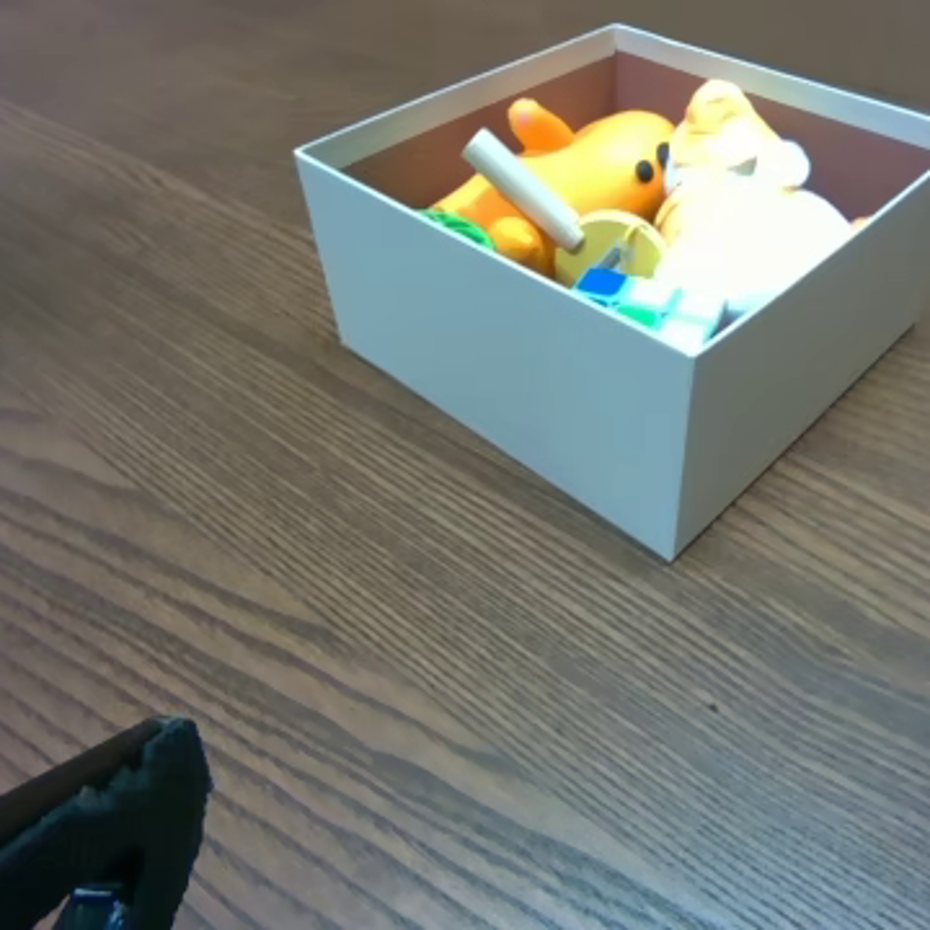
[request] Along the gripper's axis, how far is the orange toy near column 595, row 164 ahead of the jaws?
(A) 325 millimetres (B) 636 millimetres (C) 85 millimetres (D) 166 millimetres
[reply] A
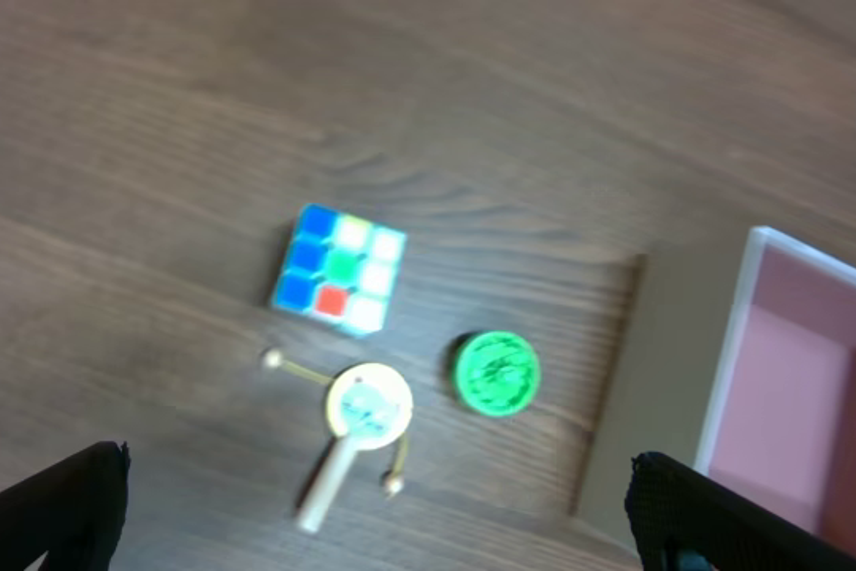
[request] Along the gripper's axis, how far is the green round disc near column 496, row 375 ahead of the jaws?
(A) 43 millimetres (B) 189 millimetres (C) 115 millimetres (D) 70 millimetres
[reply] B
